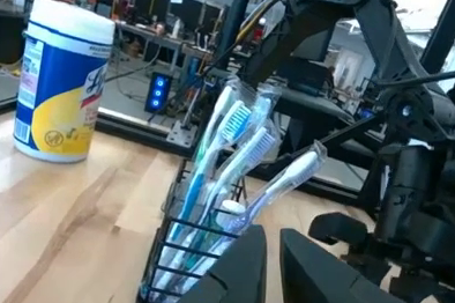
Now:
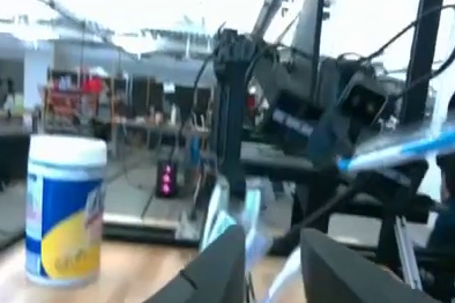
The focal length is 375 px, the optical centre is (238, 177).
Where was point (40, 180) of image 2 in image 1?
[40, 46]
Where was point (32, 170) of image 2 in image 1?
[33, 33]
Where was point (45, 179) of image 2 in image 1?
[46, 45]
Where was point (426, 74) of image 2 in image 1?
[454, 30]
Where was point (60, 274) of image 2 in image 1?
[49, 148]
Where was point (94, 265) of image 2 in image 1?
[84, 147]
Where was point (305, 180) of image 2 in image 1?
moved
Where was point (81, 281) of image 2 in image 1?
[69, 159]
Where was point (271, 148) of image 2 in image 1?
moved
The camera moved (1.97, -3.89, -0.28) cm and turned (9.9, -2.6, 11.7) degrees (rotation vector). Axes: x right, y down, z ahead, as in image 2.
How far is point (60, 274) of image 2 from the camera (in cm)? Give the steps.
Match in image 1: (49, 148)
Lens distortion: small
Without the rotation = (49, 148) rotated by (-9.9, 2.6, -11.7) degrees = (73, 249)
Parallax in y = 249 - 274 = -25 px
Pixels from centre = 249 - 177 = 72 px
Depth = (focal length * move down - pixels from centre * move ahead) / parallax = (375 * (-3.89) - 72 * (-0.28)) / (-25) = (-1458.75 - (-20.16)) / (-25) = -1438.59 / (-25) = 57.5 cm
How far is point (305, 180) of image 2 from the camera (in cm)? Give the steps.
Match in image 1: it moved, so can't triangulate
Depth by eye ≈ 42.6 cm
